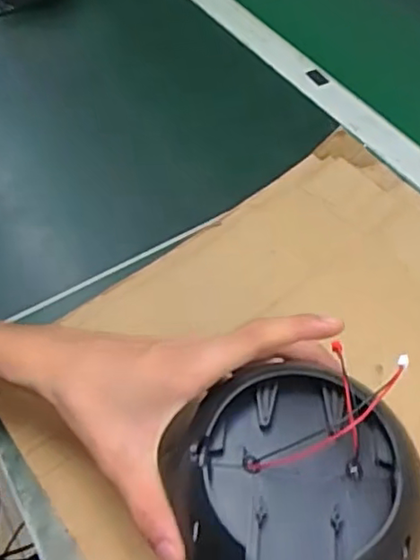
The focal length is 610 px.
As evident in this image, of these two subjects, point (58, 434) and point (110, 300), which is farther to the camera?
point (110, 300)

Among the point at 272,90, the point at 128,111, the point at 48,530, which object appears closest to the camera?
the point at 48,530

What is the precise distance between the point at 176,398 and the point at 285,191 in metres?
0.251

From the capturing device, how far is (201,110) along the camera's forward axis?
0.709m

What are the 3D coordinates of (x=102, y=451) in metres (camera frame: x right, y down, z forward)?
(-0.055, 0.088, 0.318)

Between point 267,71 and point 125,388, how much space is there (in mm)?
437

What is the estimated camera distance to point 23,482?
1.288ft

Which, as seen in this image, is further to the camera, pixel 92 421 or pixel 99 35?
pixel 99 35

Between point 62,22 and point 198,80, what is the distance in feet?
0.568

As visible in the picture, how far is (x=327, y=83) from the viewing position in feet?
2.094

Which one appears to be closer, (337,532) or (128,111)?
(337,532)

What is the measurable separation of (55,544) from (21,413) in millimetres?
87

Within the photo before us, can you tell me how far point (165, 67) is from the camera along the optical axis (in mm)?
711

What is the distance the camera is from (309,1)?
1071 millimetres

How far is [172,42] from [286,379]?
1.653 feet

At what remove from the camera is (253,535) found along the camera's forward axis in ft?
0.974

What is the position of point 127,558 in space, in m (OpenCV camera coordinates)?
(-0.048, 0.162, 0.364)

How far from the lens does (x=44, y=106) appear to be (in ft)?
2.489

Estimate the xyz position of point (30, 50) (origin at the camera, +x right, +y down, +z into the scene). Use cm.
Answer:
(-21.3, -27.2, 70.7)

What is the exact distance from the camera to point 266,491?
31.1 cm

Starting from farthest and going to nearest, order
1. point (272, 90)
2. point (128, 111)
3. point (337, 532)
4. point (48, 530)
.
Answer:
point (128, 111) → point (272, 90) → point (48, 530) → point (337, 532)

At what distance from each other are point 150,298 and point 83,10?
42.6 cm

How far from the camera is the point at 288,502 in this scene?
1.015ft
